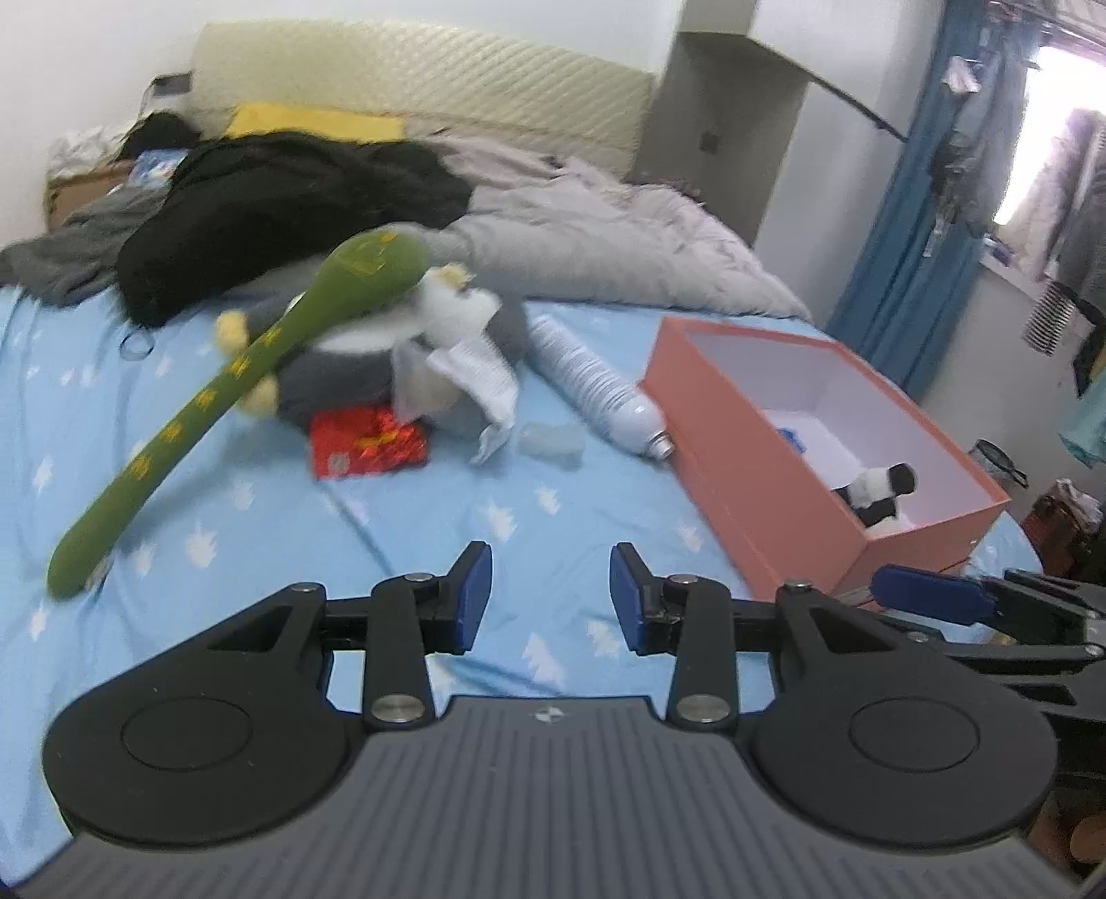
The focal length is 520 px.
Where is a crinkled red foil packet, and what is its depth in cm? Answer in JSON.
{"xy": [367, 443], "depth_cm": 41.4}
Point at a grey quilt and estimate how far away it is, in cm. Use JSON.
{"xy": [609, 236], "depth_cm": 80.9}
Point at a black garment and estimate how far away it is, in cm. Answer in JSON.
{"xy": [277, 208], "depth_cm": 52.6}
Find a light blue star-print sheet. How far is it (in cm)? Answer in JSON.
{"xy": [229, 526], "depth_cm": 32.7}
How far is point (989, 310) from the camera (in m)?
1.647
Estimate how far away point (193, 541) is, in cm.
30.6
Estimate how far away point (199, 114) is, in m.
1.279
